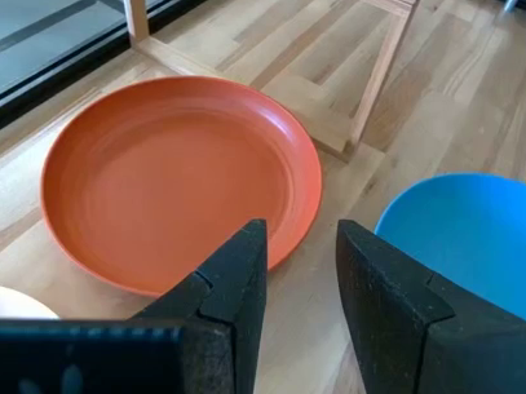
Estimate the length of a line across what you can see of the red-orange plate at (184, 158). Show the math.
Actual size ≈ 19.4 cm
Edges: (44, 214), (314, 149)
Apparent size = √((314 − 44)² + (214 − 149)²) = 278 px
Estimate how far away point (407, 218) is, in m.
0.307
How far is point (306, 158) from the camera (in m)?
0.325
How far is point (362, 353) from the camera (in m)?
0.086
